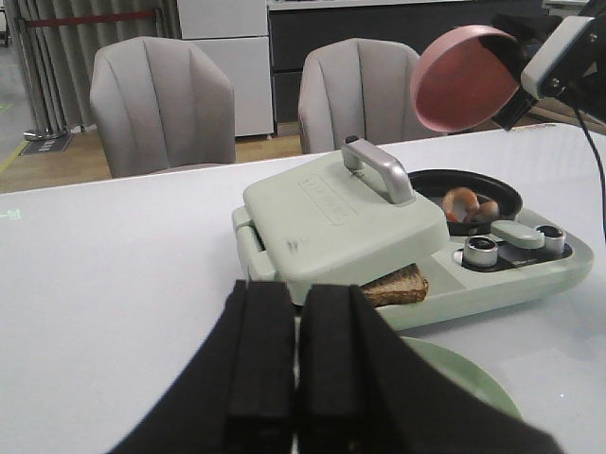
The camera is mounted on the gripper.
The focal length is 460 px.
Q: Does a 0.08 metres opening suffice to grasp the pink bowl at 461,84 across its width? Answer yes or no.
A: no
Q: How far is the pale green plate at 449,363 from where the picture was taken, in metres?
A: 0.423 metres
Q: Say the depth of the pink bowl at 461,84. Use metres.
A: 0.510 metres
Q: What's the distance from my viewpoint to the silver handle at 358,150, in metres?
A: 0.509 metres
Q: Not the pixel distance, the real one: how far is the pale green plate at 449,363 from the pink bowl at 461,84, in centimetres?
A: 29.2 centimetres
